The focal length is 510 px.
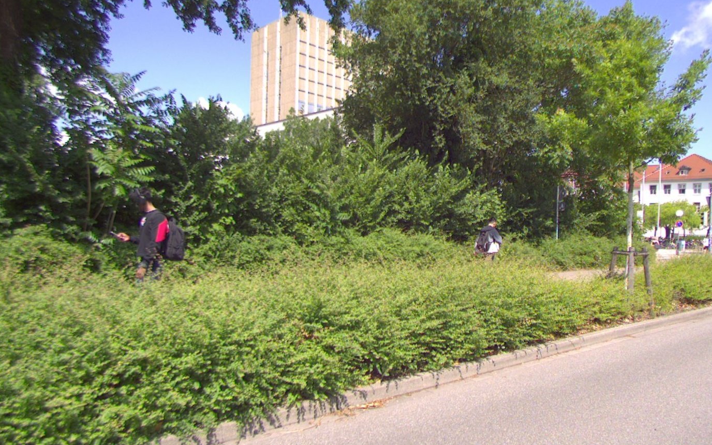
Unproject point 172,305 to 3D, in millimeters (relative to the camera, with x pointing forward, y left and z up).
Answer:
(4502, 1554, -685)

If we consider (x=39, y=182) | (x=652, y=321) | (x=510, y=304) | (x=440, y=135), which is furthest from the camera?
(x=440, y=135)

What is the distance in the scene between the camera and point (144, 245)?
6247mm

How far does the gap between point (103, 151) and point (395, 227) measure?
816 cm

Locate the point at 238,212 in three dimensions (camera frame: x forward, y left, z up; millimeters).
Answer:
(12951, 2877, 234)

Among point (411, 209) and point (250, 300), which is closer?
point (250, 300)

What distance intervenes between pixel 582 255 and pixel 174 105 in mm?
15333

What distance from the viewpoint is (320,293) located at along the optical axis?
4.92m

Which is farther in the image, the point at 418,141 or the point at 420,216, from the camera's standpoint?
the point at 418,141

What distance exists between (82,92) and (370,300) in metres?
6.62

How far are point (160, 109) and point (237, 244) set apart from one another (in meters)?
2.94

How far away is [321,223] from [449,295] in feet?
24.3

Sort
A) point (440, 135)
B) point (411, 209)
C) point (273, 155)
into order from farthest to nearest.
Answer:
1. point (440, 135)
2. point (411, 209)
3. point (273, 155)

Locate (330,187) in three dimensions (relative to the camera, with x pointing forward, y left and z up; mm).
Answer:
(12892, 618, 849)

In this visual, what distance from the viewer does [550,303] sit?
21.5 feet

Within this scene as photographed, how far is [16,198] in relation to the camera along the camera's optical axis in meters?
10.7

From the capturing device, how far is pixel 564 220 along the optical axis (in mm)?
20560

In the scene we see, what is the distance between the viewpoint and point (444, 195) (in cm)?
1526

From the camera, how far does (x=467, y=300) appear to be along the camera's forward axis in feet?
19.1

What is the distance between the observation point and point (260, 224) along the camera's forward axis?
11.6 m

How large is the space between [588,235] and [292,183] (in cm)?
1400

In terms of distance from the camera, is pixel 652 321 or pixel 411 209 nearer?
pixel 652 321

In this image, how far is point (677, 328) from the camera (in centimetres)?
790
